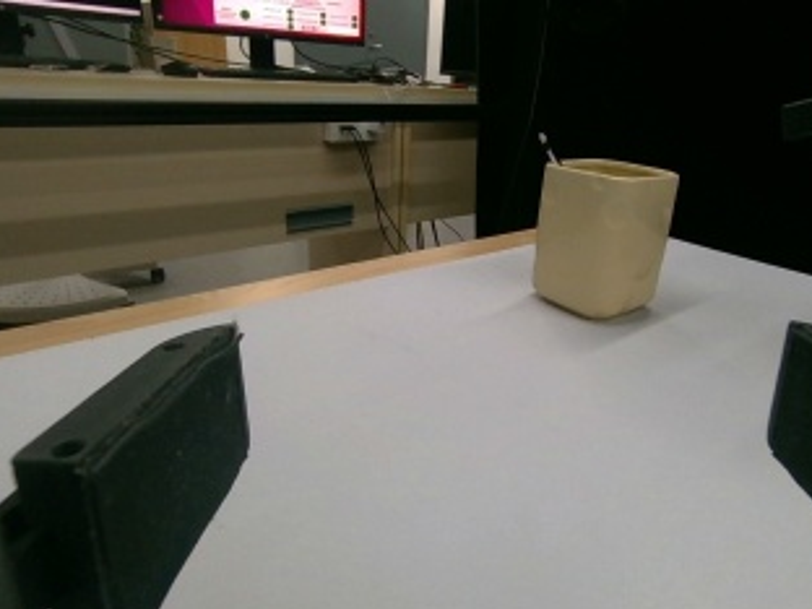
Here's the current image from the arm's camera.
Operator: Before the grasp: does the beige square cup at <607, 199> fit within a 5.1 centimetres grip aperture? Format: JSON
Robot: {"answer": false}
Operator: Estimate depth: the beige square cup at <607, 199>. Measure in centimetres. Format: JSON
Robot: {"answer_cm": 39.3}
